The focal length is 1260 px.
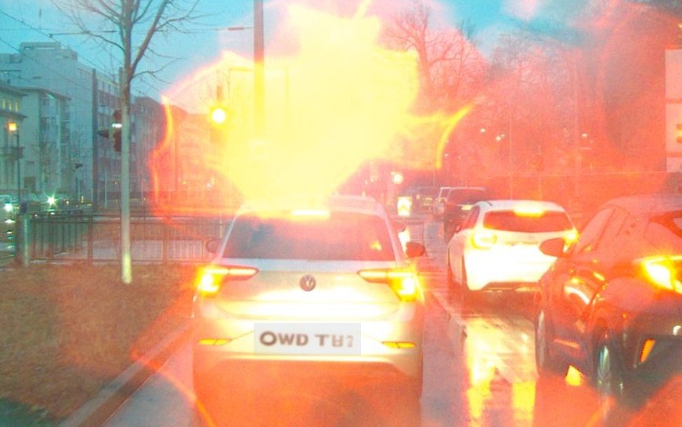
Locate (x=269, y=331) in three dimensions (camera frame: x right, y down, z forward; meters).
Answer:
(-0.50, 0.78, 8.81)

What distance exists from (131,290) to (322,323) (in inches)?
363

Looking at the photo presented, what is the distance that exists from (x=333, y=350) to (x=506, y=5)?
31.3ft

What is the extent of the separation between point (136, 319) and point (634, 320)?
24.5 feet

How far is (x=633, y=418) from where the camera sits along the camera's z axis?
7.50 meters

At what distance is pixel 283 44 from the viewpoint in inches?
1390

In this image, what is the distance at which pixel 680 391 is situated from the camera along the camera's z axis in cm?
744

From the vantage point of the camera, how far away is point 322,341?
881 centimetres

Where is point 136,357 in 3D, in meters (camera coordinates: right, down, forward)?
(-1.75, 1.17, 10.87)

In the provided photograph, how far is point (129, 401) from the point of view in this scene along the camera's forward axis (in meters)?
9.02

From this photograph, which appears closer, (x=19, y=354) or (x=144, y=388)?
(x=144, y=388)

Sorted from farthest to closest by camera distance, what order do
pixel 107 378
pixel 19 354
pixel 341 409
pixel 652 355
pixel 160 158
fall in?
pixel 160 158
pixel 19 354
pixel 107 378
pixel 341 409
pixel 652 355

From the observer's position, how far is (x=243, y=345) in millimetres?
8812

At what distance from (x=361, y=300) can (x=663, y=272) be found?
7.38 feet

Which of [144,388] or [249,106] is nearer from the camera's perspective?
[144,388]

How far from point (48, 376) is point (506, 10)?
9.69 meters

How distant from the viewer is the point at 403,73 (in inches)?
2726

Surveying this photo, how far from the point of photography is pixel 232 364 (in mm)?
8786

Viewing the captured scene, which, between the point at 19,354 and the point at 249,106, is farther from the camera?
the point at 249,106

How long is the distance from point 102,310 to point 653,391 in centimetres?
874

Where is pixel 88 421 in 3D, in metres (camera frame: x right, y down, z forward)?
(-1.53, 1.21, 7.75)

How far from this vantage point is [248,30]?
1386 inches

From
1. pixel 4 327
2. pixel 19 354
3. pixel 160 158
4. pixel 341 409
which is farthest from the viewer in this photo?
pixel 160 158
